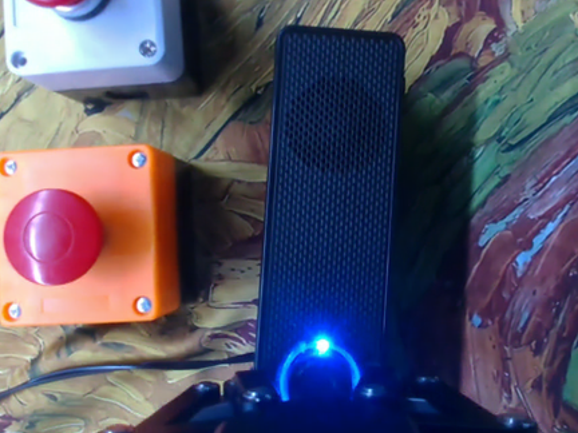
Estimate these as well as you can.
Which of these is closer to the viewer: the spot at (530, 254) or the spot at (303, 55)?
The spot at (303, 55)
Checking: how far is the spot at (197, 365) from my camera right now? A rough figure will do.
13 in
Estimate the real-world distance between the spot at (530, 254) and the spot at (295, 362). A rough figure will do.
5 in
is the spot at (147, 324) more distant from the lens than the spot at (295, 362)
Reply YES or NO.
YES
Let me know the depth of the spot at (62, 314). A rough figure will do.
11 in
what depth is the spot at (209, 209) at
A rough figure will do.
13 in
